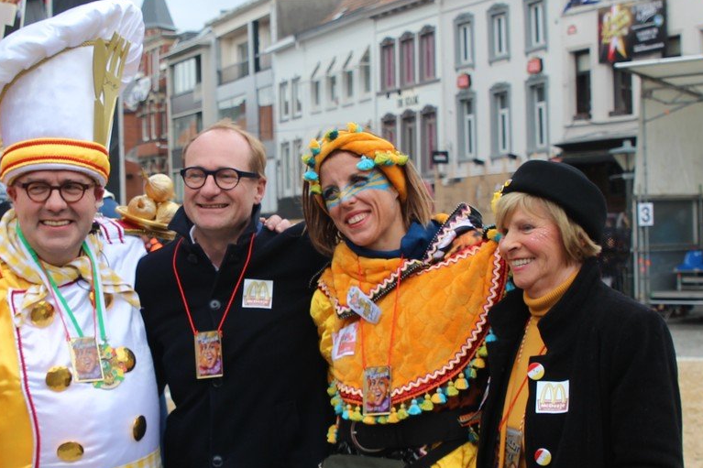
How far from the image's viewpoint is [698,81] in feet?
60.3

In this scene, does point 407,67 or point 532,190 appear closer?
point 532,190

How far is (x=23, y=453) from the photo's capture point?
2.44 meters

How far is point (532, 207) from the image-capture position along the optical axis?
2.52m

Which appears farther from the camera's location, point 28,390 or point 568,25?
point 568,25

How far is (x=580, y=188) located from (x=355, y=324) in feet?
2.08

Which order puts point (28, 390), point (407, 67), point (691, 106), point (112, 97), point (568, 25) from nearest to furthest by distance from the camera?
point (28, 390) < point (112, 97) < point (691, 106) < point (568, 25) < point (407, 67)

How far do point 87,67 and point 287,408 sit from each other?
1023 millimetres

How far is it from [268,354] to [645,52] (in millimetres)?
26584

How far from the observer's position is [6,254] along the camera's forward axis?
2.57 metres

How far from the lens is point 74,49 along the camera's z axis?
2.71m

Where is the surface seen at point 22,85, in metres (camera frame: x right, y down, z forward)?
(-0.82, -0.37, 2.63)

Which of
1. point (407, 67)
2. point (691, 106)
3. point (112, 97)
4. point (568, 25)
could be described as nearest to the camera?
point (112, 97)

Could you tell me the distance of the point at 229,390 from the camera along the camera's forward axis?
2735 mm

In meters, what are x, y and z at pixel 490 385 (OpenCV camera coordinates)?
(0.32, 0.36, 2.57)

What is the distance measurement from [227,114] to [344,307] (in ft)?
161

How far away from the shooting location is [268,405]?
108 inches

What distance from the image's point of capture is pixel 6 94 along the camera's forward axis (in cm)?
266

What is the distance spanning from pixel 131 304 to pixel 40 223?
12.9 inches

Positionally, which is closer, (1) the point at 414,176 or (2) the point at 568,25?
(1) the point at 414,176

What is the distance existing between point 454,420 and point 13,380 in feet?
3.42

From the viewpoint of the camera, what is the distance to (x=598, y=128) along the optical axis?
2904 cm

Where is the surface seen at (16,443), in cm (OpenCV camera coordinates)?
(-77, 49, 243)
